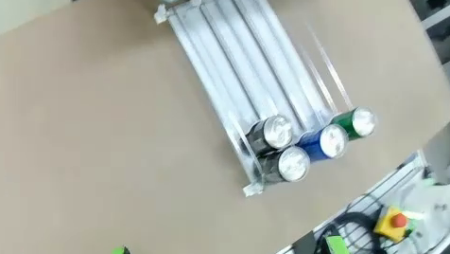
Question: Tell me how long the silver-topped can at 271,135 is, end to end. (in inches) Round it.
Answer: 3 in

